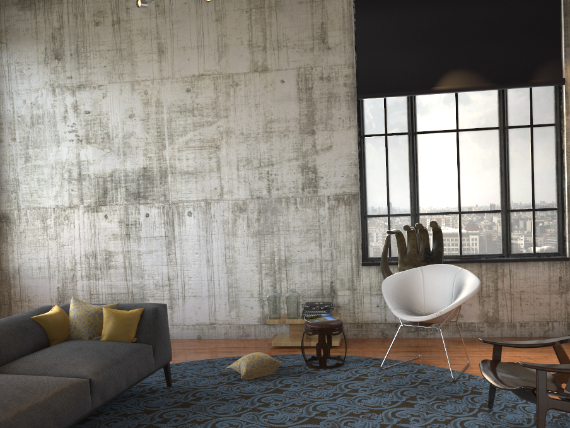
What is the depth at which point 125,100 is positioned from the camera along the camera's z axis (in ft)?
25.3

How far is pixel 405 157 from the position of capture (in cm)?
719

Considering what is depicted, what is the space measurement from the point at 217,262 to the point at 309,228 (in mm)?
1324

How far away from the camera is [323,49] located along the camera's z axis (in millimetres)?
7259

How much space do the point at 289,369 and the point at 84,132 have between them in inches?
174

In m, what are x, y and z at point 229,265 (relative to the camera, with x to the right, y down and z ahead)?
(-0.74, 0.69, 7.45)

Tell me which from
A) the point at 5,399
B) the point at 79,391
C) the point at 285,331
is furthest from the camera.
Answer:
the point at 285,331

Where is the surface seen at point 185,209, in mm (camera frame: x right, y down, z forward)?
(-1345, -53, 7557)

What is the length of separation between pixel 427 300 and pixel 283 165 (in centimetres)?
262

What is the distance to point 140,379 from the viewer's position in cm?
467

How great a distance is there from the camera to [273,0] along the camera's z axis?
7.37 meters

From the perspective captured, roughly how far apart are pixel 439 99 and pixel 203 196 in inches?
130

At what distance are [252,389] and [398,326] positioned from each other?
264 centimetres

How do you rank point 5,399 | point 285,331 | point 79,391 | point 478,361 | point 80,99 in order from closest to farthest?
point 5,399, point 79,391, point 478,361, point 285,331, point 80,99

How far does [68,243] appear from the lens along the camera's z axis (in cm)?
783

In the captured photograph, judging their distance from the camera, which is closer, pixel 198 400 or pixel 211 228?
pixel 198 400

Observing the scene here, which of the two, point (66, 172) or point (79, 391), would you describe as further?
point (66, 172)

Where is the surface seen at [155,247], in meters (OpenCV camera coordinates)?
(-1.76, 0.45, 7.63)

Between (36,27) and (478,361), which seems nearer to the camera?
(478,361)

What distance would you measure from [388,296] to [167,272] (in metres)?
3.26

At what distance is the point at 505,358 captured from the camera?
5.85 m

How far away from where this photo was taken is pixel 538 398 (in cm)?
354

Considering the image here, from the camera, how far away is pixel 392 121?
722cm
